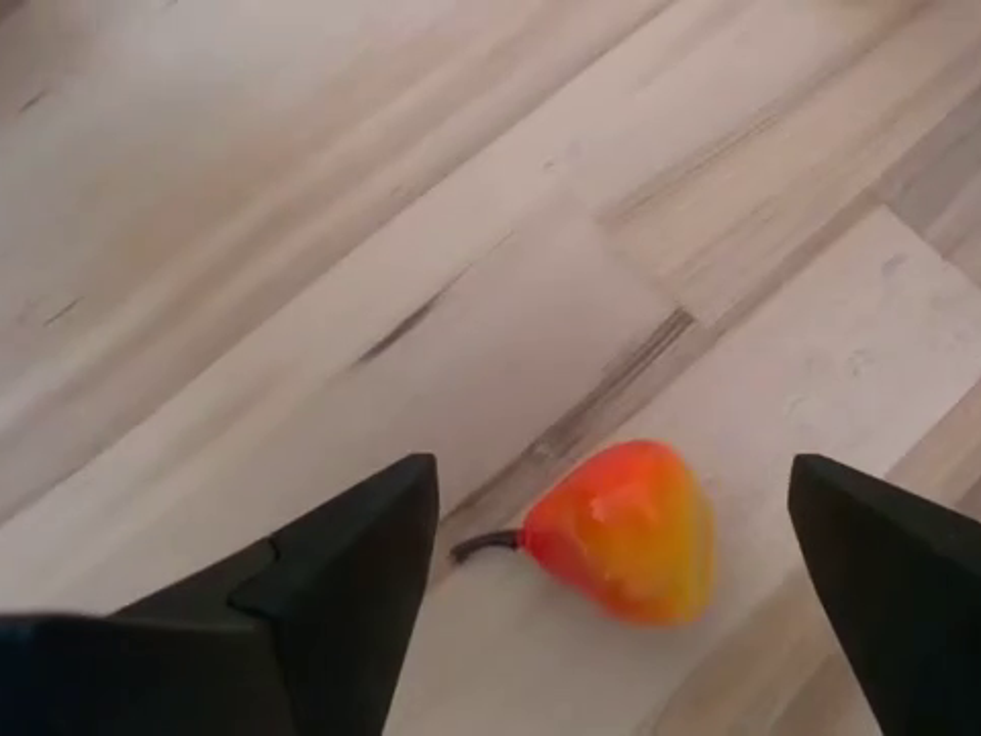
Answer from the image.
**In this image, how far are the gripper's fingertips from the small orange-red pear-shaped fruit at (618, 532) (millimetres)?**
7 mm, roughly.

